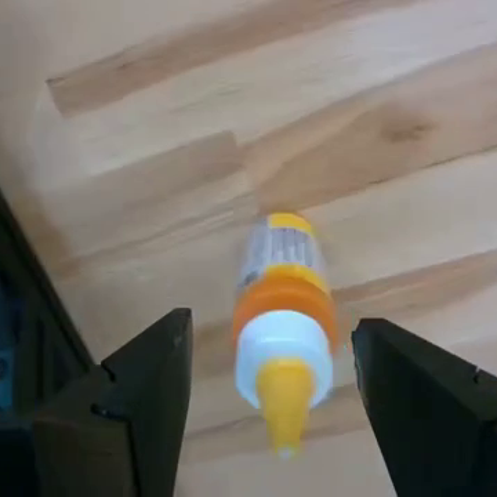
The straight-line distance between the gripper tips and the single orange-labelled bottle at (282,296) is 1.9 cm.
